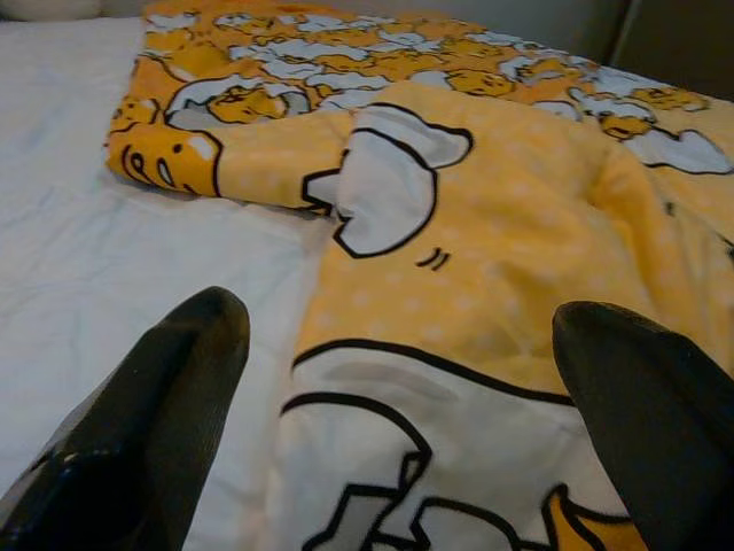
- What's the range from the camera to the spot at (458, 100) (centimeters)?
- 38.4cm
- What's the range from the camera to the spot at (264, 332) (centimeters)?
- 27.8cm
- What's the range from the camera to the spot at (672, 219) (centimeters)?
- 30.4cm
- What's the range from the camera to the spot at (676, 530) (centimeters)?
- 6.8cm
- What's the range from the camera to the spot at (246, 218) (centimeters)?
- 36.4cm
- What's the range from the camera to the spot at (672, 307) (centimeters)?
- 27.9cm
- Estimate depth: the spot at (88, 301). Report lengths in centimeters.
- 29.3cm
